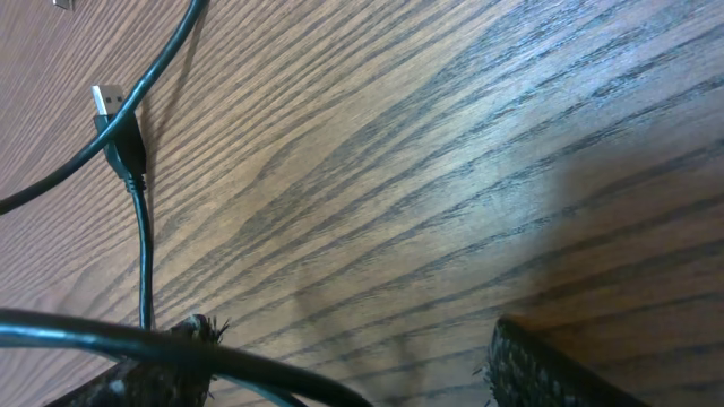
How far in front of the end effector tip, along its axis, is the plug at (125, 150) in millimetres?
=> 91 millimetres
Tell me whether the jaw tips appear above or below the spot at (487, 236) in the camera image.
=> below
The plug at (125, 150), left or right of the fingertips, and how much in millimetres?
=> left: 109 millimetres
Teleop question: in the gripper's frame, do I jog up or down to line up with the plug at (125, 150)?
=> up
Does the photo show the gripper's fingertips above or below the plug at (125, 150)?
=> below
